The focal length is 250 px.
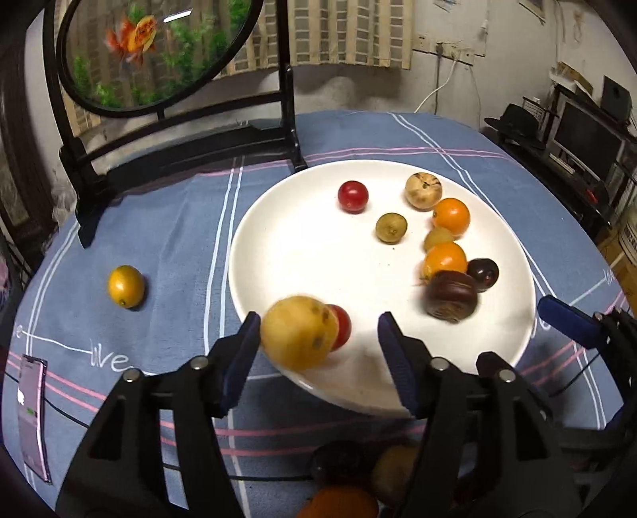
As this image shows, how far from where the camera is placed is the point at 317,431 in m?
0.12

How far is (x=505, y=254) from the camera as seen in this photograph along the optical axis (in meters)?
0.18

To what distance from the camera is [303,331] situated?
104 millimetres

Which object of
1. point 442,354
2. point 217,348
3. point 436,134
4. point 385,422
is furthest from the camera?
point 436,134

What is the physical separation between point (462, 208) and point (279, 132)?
0.807 ft

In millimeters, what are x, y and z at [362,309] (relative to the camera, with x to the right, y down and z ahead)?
(32, 41, 174)

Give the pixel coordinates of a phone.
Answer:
(34, 414)

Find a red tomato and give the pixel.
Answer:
[342, 327]

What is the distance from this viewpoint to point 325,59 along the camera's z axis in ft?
2.18

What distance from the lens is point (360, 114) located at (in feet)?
1.43

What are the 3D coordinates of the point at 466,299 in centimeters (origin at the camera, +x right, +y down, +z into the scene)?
(9.6, 3.0, 13.6)

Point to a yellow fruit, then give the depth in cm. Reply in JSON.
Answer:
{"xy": [297, 331], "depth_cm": 10.3}

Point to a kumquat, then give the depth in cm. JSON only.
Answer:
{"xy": [126, 286], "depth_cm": 16.3}

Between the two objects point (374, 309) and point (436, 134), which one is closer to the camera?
point (374, 309)

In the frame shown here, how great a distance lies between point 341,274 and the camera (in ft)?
0.64

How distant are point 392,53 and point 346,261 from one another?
844 millimetres

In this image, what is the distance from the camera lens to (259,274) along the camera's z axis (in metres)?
0.18

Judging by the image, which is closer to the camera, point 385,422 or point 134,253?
point 385,422

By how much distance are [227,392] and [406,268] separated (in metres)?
0.17

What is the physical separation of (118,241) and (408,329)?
333 millimetres

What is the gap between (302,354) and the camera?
10.6 cm
